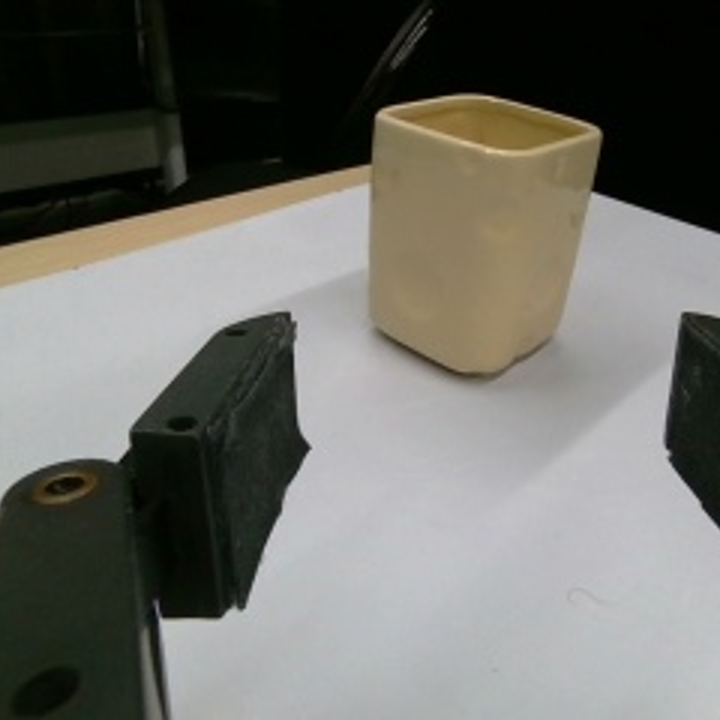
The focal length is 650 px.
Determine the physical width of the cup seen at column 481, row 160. about 9.4 cm
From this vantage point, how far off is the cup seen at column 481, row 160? about 24.9 cm
